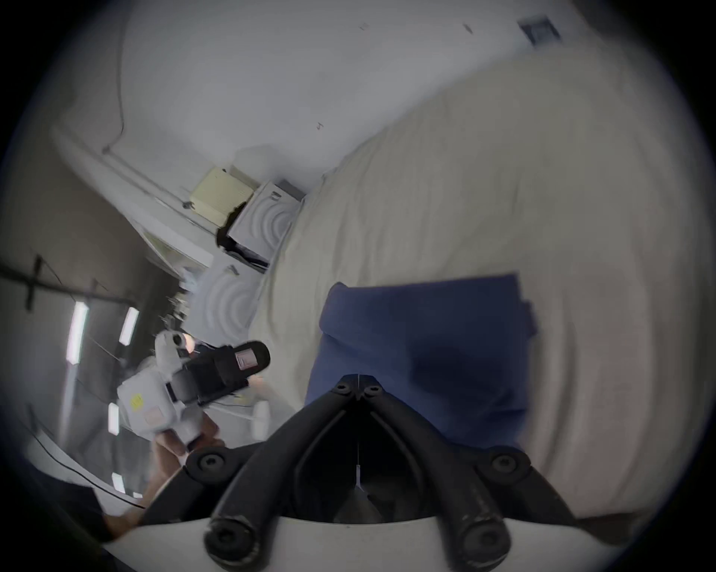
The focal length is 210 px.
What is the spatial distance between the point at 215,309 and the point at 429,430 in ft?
4.40

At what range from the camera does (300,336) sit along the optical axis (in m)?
0.40

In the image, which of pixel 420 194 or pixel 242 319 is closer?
pixel 420 194

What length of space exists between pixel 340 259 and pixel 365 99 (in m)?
1.00

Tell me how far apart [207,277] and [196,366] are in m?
1.18

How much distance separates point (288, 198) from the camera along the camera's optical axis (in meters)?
1.50

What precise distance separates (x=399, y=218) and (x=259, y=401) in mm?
2066

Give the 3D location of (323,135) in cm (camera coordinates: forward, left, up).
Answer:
(109.6, 21.3, 94.0)

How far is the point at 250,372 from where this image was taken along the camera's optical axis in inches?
7.70

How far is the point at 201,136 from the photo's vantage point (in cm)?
117.1

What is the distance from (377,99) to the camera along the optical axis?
2.619 feet

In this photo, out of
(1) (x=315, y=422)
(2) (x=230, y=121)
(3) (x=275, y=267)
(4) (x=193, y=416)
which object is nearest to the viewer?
(1) (x=315, y=422)

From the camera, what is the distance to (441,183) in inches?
10.29

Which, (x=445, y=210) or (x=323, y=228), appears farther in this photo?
(x=323, y=228)

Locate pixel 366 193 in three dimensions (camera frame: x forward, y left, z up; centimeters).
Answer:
(46.0, -1.9, 21.4)

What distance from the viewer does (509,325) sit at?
0.12 metres

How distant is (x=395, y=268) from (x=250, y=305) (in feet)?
3.91

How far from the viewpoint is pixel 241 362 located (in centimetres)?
19.4

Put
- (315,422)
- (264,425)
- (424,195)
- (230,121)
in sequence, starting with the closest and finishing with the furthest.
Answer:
(315,422), (424,195), (230,121), (264,425)

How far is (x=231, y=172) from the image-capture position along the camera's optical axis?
159.2cm

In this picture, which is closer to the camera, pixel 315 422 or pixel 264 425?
pixel 315 422

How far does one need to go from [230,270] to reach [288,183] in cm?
90.7

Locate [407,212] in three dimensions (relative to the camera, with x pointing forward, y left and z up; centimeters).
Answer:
(29.4, -7.3, 10.9)
